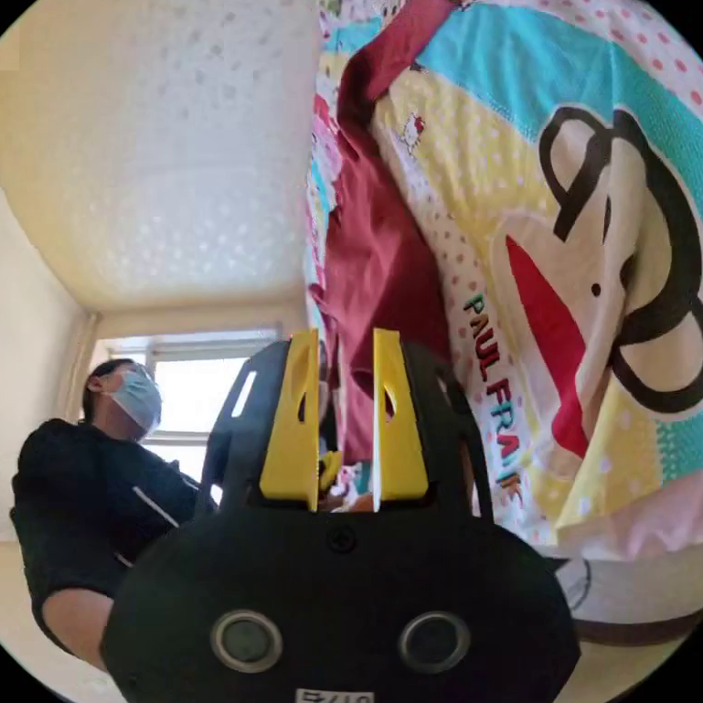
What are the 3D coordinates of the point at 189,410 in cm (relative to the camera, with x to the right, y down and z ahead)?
(-142.2, 52.6, 195.2)

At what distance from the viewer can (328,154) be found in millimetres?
792

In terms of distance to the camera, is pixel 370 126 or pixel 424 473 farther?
pixel 370 126

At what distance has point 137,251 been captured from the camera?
141.2 centimetres

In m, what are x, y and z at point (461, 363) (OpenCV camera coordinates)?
(0.096, 0.011, 0.213)

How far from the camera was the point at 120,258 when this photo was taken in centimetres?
140.2

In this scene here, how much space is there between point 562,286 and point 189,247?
2027 millimetres

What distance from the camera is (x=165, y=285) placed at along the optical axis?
5.908 feet

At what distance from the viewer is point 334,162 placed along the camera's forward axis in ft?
2.389

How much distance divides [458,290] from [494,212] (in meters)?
0.074

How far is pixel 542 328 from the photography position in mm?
125

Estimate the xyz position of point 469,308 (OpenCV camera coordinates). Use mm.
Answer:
(98, -35, 197)

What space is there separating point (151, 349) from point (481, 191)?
281.0 cm

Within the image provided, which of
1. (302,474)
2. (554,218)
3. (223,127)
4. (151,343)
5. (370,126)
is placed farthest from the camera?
(151,343)

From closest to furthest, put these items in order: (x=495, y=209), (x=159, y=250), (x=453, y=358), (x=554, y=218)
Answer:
(x=554, y=218) < (x=495, y=209) < (x=453, y=358) < (x=159, y=250)

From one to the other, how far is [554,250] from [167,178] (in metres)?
1.746

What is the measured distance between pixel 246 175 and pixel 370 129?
1187mm

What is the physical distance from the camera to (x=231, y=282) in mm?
1944

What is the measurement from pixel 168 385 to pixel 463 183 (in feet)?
8.514

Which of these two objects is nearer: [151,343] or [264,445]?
[264,445]

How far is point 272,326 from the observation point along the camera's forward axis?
2170 mm

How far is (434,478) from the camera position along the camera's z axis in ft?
0.206

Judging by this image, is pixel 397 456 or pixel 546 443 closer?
pixel 397 456
